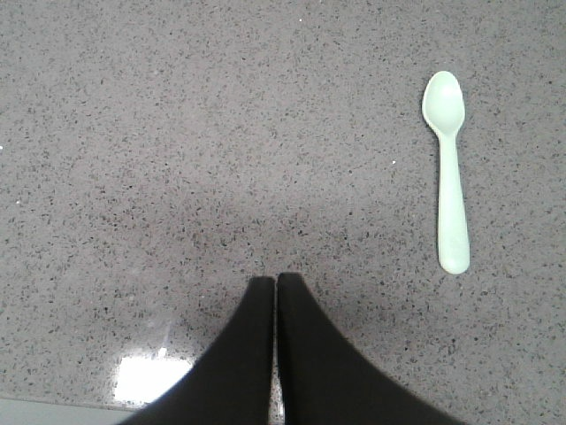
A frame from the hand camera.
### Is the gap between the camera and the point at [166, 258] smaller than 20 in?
Yes.

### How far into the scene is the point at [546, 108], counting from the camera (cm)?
36.1 cm.

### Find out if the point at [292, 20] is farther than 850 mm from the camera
No.

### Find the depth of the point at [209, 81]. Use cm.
35.8 cm.

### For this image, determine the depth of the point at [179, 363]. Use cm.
29.7 cm.

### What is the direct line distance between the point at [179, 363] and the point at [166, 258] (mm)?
72 mm.

